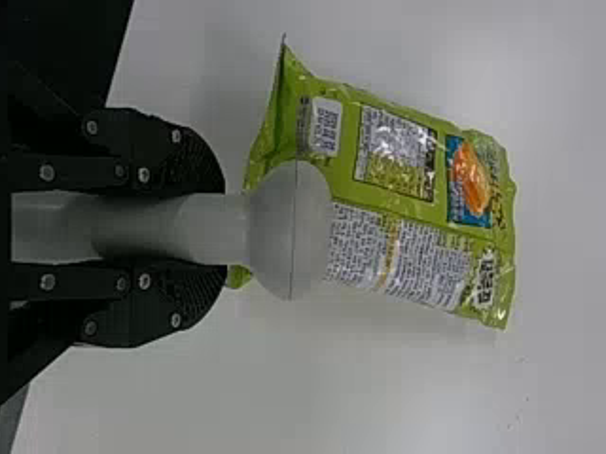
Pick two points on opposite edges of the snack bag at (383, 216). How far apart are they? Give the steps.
Actual size ≈ 13.6 cm
Edge pixels: (363, 287), (415, 112)
Size in pixels = √((415 - 363)² + (287 - 112)²) = 183 px
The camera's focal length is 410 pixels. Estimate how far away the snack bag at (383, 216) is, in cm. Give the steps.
Depth = focal length · actual size / size in pixels = 410 · 13.6 / 183 = 30.5 cm
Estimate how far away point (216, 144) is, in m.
0.303
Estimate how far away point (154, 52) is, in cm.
29.2
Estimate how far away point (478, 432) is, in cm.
36.5
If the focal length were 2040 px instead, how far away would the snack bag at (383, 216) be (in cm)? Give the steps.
Depth = focal length · actual size / size in pixels = 2040 · 13.6 / 183 = 151.6 cm
